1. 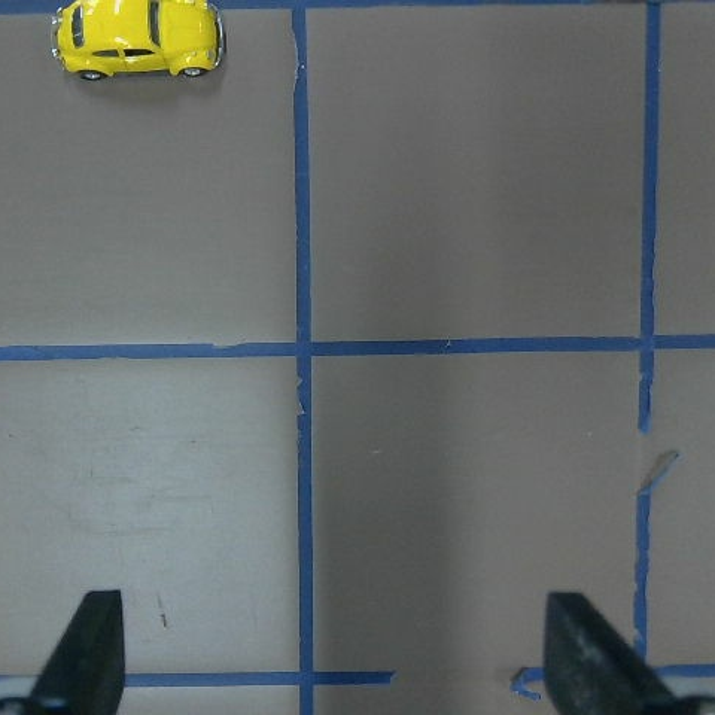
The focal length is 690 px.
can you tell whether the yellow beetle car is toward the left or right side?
Left.
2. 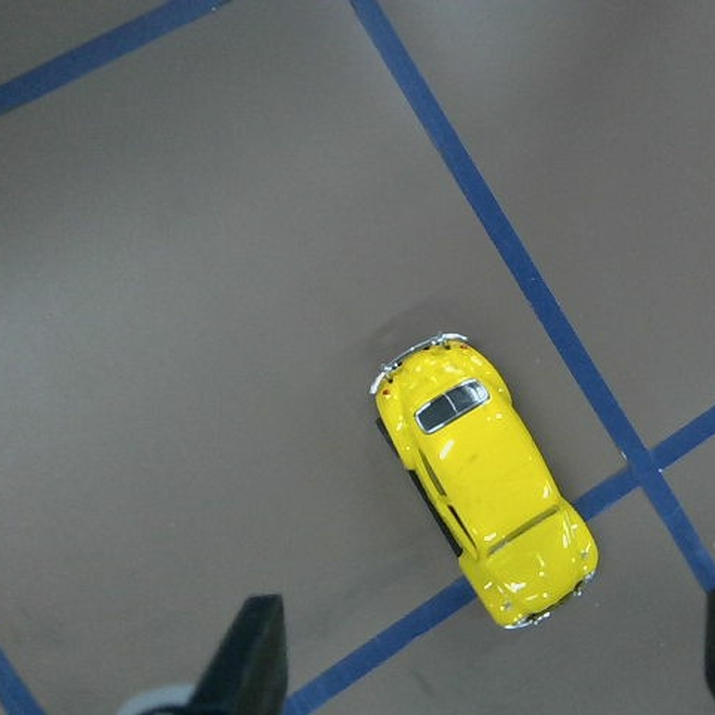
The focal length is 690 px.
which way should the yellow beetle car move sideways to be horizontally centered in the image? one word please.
Left.
